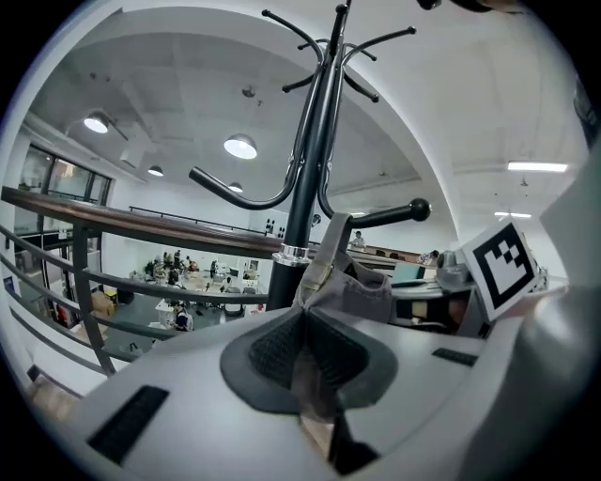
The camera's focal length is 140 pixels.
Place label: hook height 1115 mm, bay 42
Along the camera's viewing axis, how much farther is the spot at pixel <231, 236> than the spot at <362, 292> (cm)? Just the number.
Answer: 30.8
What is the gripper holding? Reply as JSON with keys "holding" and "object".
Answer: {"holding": true, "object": "grey-brown fabric item with a strap and metal buckle"}
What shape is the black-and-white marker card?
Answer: The marker card is square.
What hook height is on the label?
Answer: The hook height on the label is 1115 mm.
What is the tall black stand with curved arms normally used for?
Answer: It is normally used for hanging up coats, hats and similar things.
